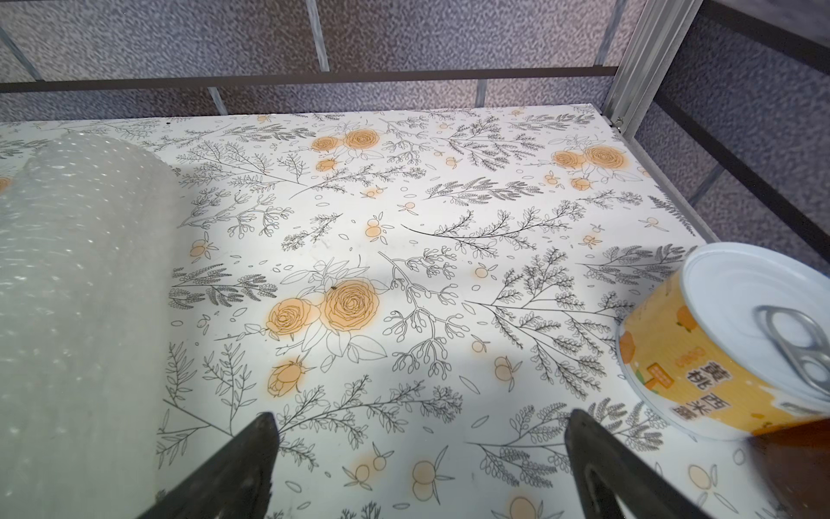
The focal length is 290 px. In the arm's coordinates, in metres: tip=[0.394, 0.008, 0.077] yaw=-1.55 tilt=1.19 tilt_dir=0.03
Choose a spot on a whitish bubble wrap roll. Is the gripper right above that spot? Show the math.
Whitish bubble wrap roll: pixel (87, 200)
Where the gripper would land: (422, 463)
Gap right in the picture ≈ -0.194 m
Gap up in the picture ≈ 0.110 m
Picture right, in the arm's axes = (cos(yaw), sin(yaw)) = (cos(-1.55), sin(-1.55)) = (0.021, -1.000)
Picture up, in the arm's axes = (-sin(yaw), cos(yaw)) = (1.000, 0.021)
Move = gap right × picture right + gap up × picture up = -0.194 × (0.021, -1.000) + 0.110 × (1.000, 0.021) = (0.106, 0.196) m
New position = tip + move = (0.394, 0.008) + (0.106, 0.196) = (0.500, 0.204) m
Length of the move = √(0.106² + 0.196²) = 0.223 m
Lined up (within 0.02 m)? 0.223 ≥ 0.02, so no
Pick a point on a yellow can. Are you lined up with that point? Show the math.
Yellow can: pixel (704, 363)
Where the gripper would land: (422, 463)
Gap right in the picture ≈ 0.127 m
Gap up in the picture ≈ 0.030 m
Picture right, in the arm's axes = (cos(yaw), sin(yaw)) = (cos(-1.55), sin(-1.55)) = (0.021, -1.000)
Picture up, in the arm's axes = (-sin(yaw), cos(yaw)) = (1.000, 0.021)
Move = gap right × picture right + gap up × picture up = 0.127 × (0.021, -1.000) + 0.030 × (1.000, 0.021) = (0.033, -0.126) m
New position = tip + move = (0.394, 0.008) + (0.033, -0.126) = (0.427, -0.118) m
Length of the move = √(0.033² + (-0.126)²) = 0.130 m
Lined up (within 0.02 m)? 0.130 ≥ 0.02, so no
